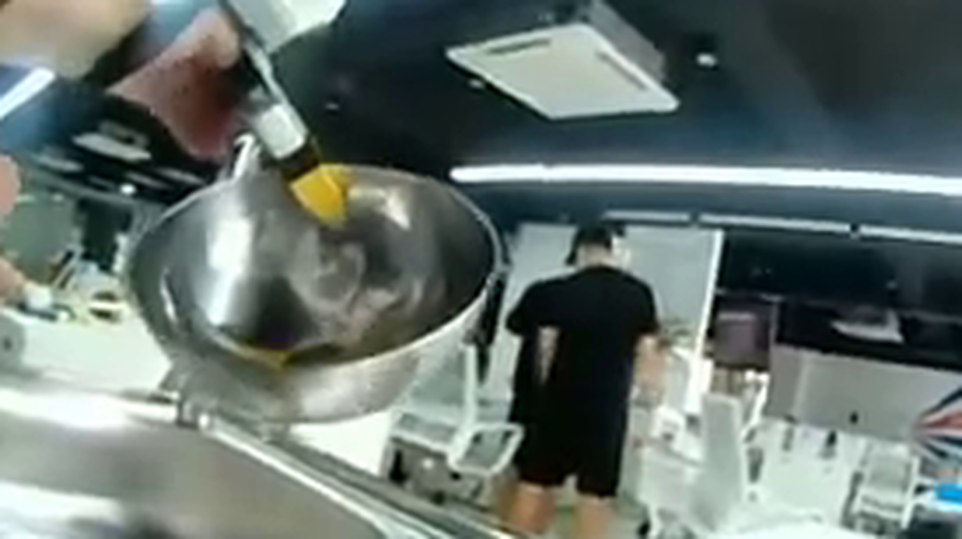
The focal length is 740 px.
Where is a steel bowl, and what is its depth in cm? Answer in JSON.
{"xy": [285, 316], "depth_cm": 43.4}
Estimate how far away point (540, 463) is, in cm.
317.4
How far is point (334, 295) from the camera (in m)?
0.446
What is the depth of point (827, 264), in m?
4.794
